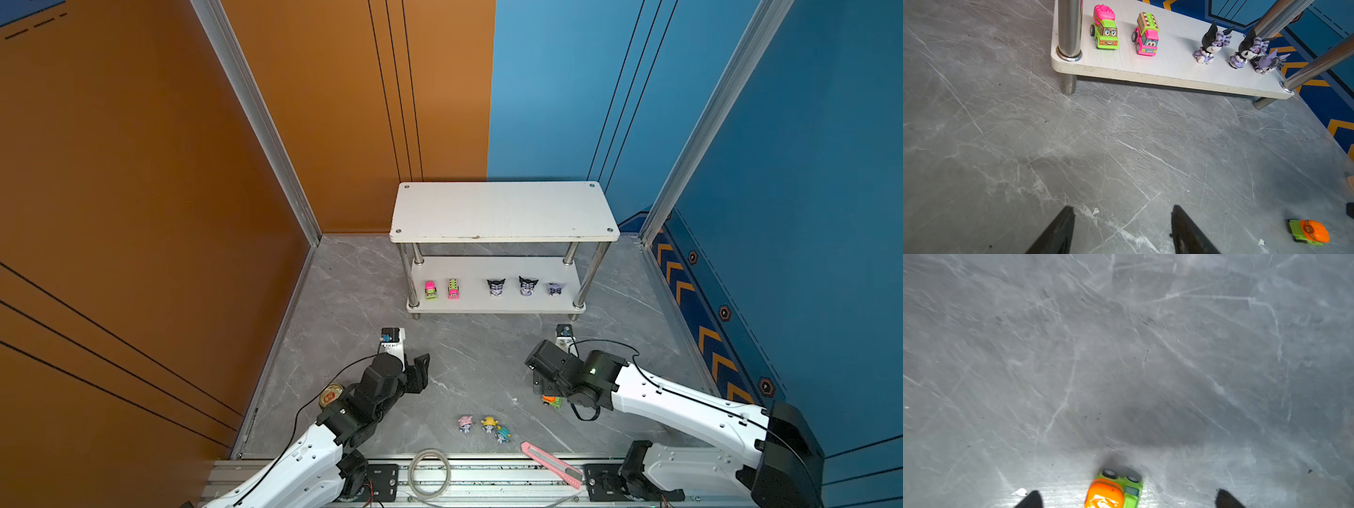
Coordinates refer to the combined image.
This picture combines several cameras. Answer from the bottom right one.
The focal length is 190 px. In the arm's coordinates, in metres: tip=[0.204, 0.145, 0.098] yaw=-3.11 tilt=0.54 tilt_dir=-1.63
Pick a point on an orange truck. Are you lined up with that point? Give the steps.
Orange truck: pixel (1113, 502)
Going straight down, the gripper lands at: (1124, 456)
Offset right in the picture ~ -0.010 m
Offset up in the picture ~ -0.025 m
Picture right, in the arm's axes = (cos(yaw), sin(yaw)) = (cos(-3.11), sin(-3.11)) = (-1.000, -0.032)
Picture up, in the arm's axes = (-sin(yaw), cos(yaw)) = (0.032, -1.000)
Move = offset right * picture right + offset up * picture up = -0.010 * (-1.000, -0.032) + (-0.025) * (0.032, -1.000) = (0.009, 0.025) m
Target = tip + move = (0.204, 0.145) + (0.009, 0.025) = (0.213, 0.170) m
Length of the move = sqrt(0.009**2 + 0.025**2) = 0.027 m
Lined up (within 0.02 m)? 0.027 >= 0.02, so no
